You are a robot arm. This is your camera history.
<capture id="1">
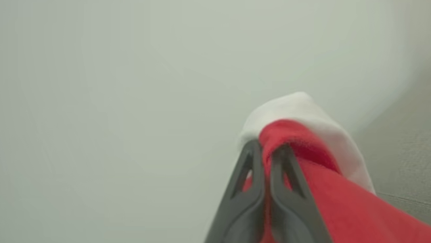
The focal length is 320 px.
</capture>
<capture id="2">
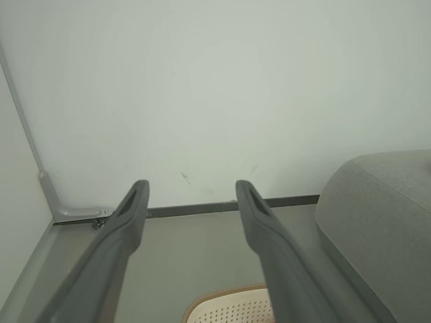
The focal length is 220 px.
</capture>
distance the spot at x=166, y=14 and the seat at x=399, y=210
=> 74 cm
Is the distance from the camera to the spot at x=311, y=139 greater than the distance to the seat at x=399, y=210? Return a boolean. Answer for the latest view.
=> True
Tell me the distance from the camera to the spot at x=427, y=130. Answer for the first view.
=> 55 cm
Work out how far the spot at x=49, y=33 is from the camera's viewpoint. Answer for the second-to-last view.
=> 67 cm
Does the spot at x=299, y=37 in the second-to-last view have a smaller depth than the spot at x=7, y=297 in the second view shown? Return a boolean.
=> False
